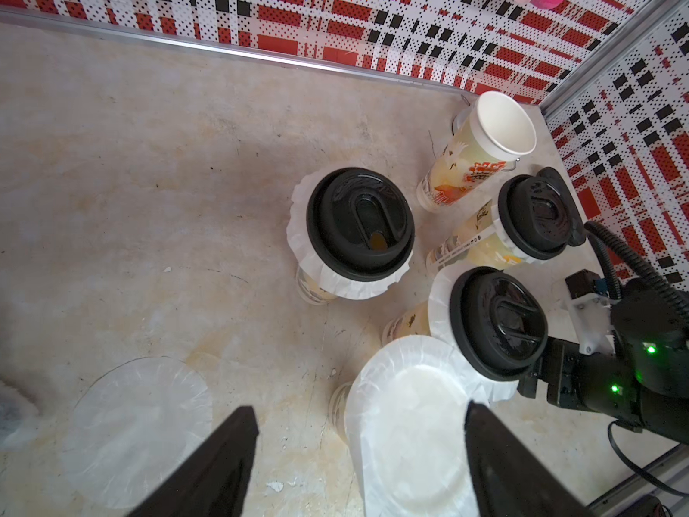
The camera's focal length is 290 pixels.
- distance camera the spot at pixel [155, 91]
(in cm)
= 40.7
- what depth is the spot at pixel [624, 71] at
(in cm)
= 59.2
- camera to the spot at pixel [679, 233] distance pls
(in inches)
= 20.9
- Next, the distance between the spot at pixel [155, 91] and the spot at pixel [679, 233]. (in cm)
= 93.4
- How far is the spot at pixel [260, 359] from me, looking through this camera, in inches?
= 13.4
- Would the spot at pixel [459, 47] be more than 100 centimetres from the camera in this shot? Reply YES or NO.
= NO
